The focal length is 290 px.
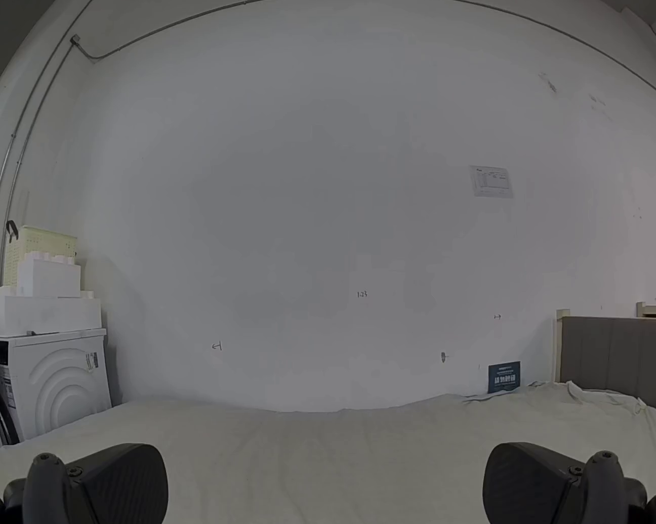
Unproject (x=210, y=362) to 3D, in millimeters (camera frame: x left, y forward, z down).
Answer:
(522, 1143, 435)

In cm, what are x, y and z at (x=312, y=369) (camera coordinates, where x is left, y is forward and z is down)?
(6.5, 111.1, 44.0)

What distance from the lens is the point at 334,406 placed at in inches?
42.41

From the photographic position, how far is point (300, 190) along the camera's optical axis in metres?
1.247

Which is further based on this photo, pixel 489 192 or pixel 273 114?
pixel 273 114

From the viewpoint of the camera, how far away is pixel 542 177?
1203 mm

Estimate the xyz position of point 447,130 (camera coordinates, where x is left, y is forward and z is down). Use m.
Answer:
(-0.582, 1.262, -0.668)

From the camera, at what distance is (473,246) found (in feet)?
3.830

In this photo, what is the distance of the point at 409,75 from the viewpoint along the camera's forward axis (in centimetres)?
132.5

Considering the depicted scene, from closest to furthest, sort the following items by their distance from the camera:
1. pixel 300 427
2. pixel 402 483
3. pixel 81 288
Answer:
pixel 402 483, pixel 300 427, pixel 81 288

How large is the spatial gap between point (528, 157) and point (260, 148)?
1.359 meters

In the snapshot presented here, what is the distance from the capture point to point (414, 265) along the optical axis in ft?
3.829

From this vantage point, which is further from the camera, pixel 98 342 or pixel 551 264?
pixel 551 264

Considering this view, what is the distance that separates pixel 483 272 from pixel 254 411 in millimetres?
1134

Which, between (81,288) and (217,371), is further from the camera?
(81,288)

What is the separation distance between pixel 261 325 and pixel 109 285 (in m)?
0.915

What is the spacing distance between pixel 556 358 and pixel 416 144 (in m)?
1.188

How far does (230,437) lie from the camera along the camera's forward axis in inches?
29.01

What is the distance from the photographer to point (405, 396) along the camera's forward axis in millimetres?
1071

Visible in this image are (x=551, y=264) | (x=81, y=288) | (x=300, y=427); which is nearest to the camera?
(x=300, y=427)

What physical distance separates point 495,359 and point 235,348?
1152mm

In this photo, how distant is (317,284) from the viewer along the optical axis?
3.854 feet

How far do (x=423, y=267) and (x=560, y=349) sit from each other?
2.488ft
